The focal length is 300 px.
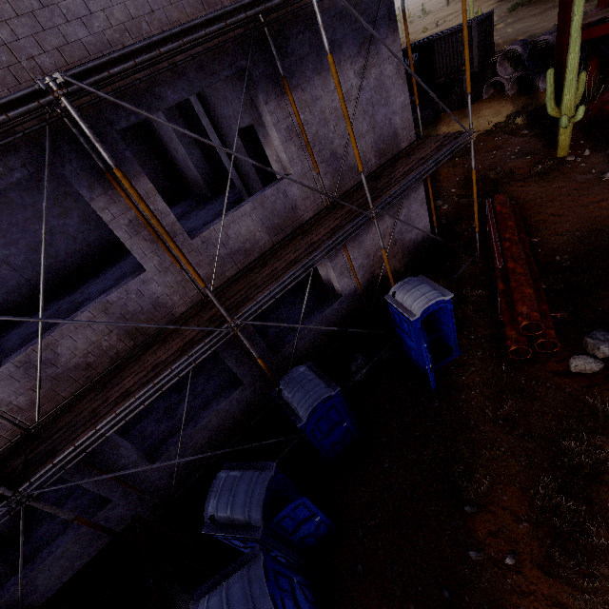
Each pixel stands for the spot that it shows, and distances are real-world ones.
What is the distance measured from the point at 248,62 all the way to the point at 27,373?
716cm

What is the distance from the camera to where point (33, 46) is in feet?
14.4

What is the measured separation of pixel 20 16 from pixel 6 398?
19.7ft

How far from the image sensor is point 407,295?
7.26 m

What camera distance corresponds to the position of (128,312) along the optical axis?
6.21 metres

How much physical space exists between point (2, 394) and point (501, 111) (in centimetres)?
2658

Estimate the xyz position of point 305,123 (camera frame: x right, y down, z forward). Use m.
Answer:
(0.03, -4.27, 7.18)

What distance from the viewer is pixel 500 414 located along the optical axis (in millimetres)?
6832

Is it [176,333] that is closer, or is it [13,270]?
[176,333]

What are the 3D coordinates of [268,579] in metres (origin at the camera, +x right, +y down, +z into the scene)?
(-0.52, 3.98, 4.41)

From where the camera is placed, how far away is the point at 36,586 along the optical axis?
6.85 m

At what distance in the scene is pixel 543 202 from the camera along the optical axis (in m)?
11.7

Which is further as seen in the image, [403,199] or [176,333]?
[403,199]

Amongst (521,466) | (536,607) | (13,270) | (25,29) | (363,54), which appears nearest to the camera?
(25,29)

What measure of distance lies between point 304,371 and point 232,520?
297 cm

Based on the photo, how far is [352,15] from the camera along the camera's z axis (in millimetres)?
7027

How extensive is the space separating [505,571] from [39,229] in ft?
52.3

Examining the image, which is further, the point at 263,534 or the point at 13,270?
the point at 13,270

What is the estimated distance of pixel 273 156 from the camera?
827cm

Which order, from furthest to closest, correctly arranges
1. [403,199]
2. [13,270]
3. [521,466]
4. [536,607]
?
[13,270] > [403,199] > [521,466] > [536,607]

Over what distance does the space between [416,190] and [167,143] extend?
11.6m

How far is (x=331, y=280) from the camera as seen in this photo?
9.59m

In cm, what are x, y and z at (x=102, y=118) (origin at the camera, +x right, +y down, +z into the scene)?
(-336, -310, 507)
